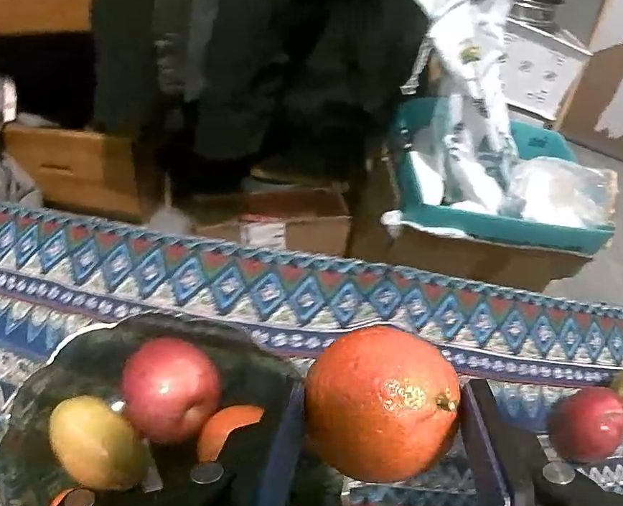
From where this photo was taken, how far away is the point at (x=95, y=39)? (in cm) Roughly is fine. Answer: approx. 53 cm
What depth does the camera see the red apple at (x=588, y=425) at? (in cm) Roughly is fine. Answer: approx. 29 cm
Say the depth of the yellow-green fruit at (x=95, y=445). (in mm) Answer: approx. 237 mm
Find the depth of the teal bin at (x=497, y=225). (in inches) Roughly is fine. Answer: approx. 22 in
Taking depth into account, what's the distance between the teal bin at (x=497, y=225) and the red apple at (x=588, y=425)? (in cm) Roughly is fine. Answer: approx. 32 cm
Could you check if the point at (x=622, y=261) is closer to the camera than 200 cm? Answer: yes
